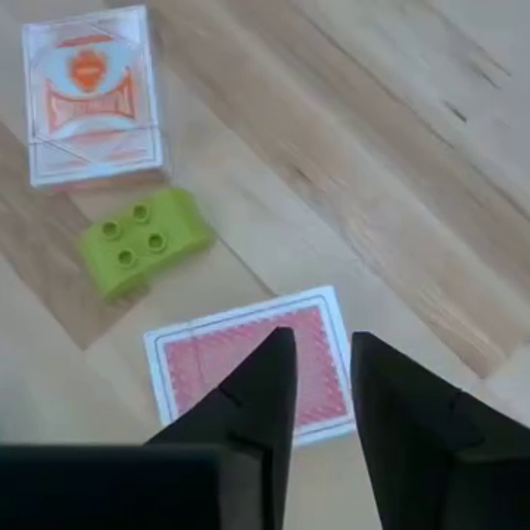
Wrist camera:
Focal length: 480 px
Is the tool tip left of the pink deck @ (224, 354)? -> No
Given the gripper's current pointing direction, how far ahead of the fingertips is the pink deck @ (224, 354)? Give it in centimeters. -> Estimated 9.6 cm.
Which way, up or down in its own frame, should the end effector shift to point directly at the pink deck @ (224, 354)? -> Shift down.
